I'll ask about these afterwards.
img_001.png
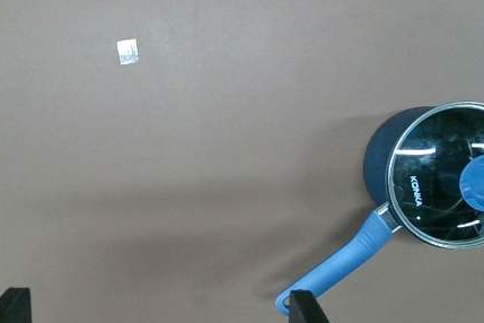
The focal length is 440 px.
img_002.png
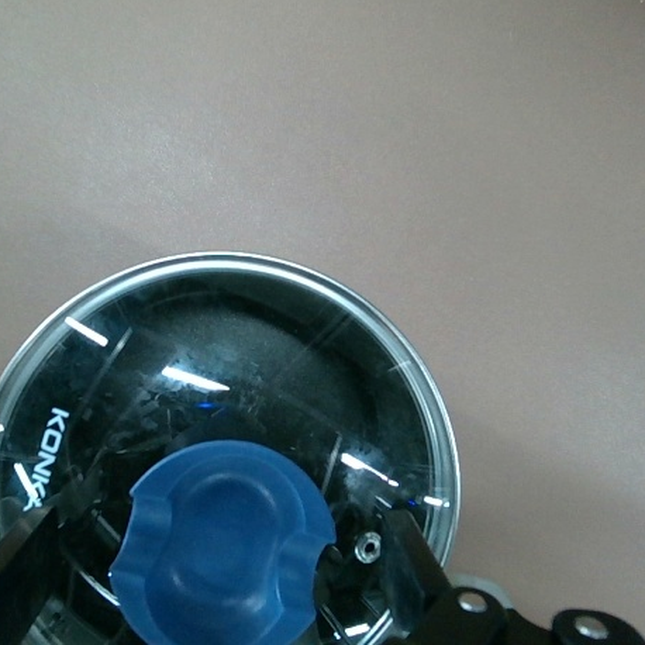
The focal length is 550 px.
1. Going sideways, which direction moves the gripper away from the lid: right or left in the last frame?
right
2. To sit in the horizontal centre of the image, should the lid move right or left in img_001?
left
